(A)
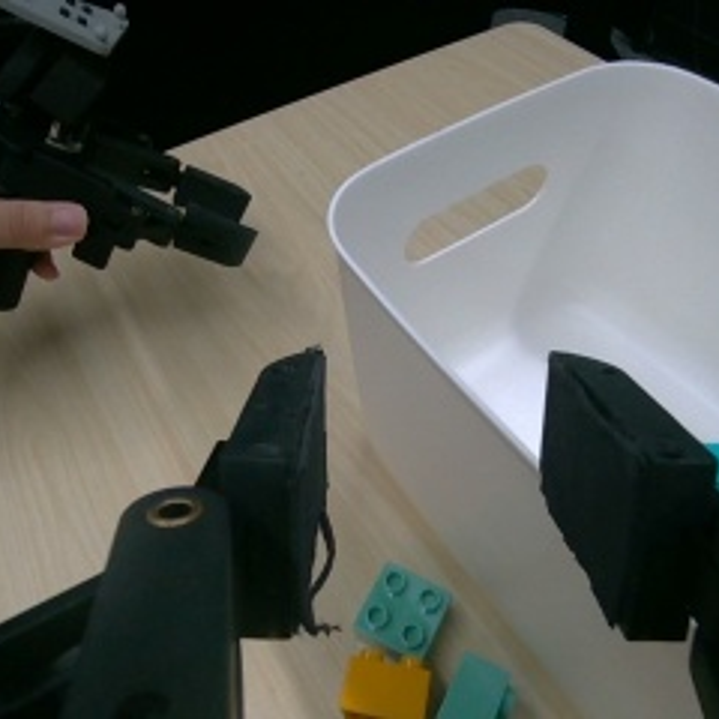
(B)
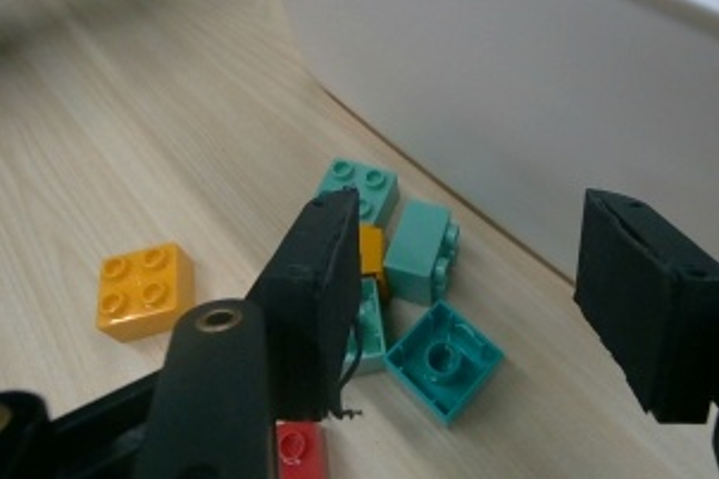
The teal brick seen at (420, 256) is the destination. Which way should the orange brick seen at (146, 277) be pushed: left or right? Right
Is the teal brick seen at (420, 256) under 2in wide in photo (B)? Yes
